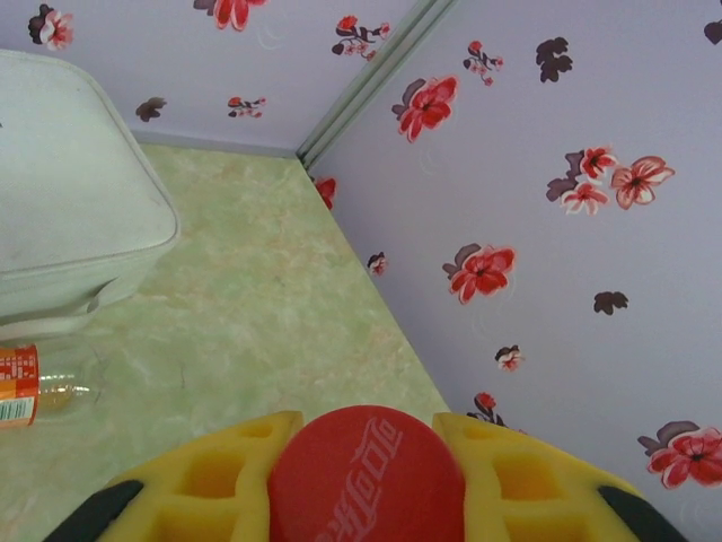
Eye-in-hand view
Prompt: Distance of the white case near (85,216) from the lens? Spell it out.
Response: thirty-four centimetres

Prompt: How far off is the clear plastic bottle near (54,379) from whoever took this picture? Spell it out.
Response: thirty centimetres

